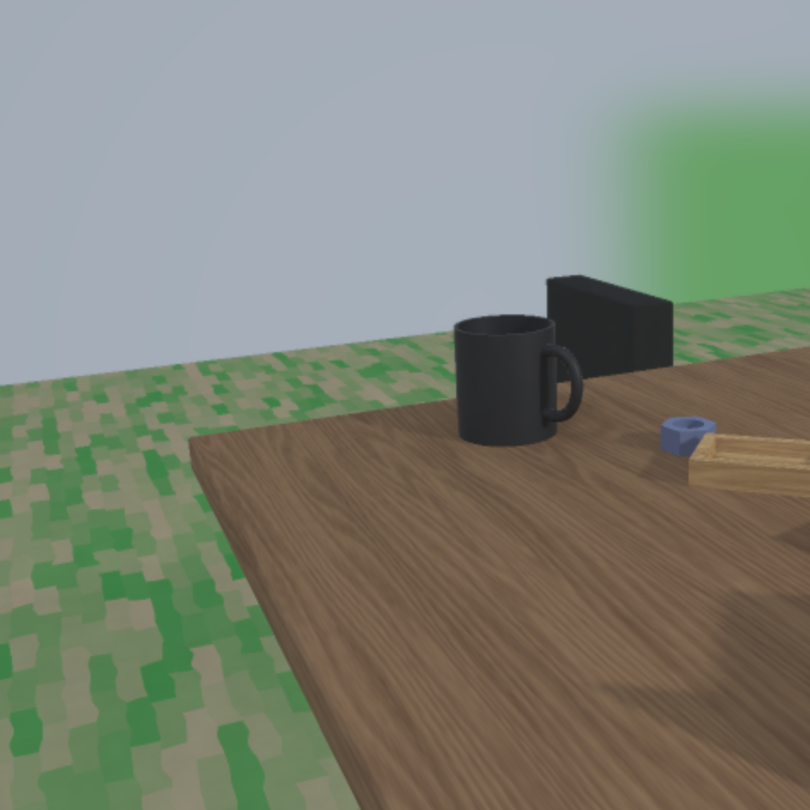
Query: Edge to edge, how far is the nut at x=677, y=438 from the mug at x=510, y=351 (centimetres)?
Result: Approximately 6.6 cm.
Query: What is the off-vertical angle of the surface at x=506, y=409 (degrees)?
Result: Approximately 0°.
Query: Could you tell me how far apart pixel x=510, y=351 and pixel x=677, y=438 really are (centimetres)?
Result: Approximately 14.8 cm.
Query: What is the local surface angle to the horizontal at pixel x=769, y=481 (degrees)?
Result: Approximately 90°.
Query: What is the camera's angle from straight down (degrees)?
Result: Approximately 74°.
